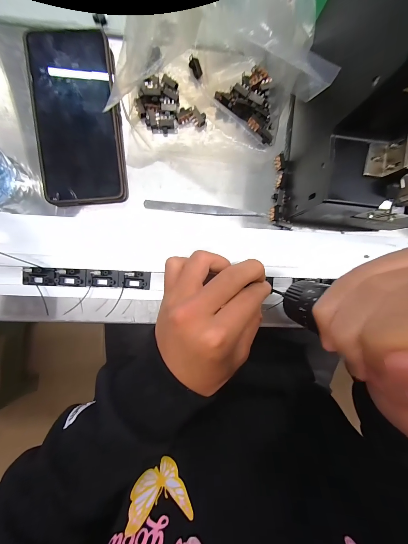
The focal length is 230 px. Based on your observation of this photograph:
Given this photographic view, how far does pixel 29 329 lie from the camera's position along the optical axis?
0.933 m

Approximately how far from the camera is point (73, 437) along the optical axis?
0.631 feet

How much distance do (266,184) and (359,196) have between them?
9.9cm

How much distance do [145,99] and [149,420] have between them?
0.297m

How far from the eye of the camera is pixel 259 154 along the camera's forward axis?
0.824ft

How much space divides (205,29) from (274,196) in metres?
0.183

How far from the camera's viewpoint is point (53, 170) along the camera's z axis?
0.744 ft

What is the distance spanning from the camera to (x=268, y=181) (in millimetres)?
257

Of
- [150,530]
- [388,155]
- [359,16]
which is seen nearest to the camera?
[150,530]

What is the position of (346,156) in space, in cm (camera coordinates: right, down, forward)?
(11.3, -9.1, 18.1)

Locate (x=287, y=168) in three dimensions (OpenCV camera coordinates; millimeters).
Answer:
(92, -113, 251)

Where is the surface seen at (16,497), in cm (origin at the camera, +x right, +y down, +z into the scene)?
(-15.0, 18.0, 18.4)

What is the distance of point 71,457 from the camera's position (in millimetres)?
186

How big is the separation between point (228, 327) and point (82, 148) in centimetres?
22.4

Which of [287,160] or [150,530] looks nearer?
[150,530]

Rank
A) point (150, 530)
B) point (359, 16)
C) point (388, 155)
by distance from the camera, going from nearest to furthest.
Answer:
point (150, 530) < point (388, 155) < point (359, 16)

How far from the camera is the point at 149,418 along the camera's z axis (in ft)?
0.568

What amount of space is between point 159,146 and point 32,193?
143 millimetres

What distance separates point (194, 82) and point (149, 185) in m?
0.119

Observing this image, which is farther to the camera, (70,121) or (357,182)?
(70,121)

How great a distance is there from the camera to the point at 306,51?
0.225 m

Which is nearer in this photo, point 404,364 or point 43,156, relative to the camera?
point 404,364

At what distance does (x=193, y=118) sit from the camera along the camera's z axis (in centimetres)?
24.5
